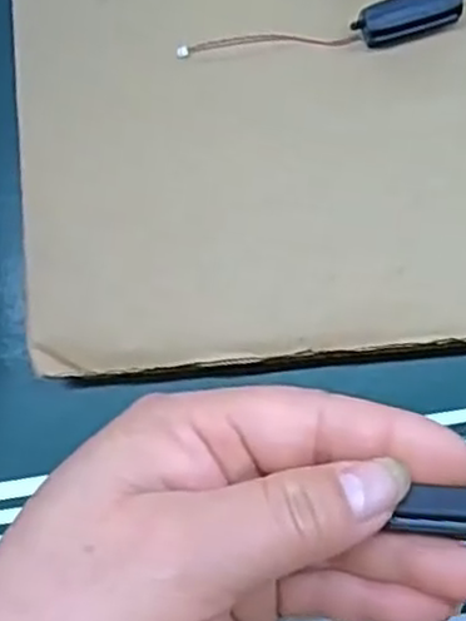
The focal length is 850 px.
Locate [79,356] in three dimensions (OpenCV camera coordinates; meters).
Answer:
(-0.042, 0.013, 0.237)

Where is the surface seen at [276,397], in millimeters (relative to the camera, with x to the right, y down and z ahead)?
(10, 21, 200)

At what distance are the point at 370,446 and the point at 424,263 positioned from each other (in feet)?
0.181

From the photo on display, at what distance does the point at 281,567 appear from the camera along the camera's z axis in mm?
180

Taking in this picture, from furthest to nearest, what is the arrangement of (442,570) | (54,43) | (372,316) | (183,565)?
(54,43), (372,316), (442,570), (183,565)

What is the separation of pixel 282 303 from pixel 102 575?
0.291ft

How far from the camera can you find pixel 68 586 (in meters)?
0.176

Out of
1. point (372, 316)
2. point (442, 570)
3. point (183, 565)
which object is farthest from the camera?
point (372, 316)

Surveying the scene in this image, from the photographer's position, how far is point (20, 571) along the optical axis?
0.601 feet

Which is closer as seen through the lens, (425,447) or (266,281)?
(425,447)

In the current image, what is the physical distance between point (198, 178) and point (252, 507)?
3.94 inches

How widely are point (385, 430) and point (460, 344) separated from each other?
0.042 meters

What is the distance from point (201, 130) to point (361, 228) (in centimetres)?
5.4

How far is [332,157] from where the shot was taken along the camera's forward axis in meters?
0.234

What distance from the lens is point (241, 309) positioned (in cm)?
23.2

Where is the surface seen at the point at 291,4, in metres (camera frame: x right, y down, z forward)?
(0.017, -0.088, 0.244)

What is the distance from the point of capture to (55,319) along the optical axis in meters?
0.237

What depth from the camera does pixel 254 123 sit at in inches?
9.46

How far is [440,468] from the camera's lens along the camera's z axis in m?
0.199

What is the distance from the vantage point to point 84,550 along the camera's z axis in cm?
17.7

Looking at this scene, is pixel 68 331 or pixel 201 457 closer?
pixel 201 457

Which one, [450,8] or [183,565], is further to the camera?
[450,8]
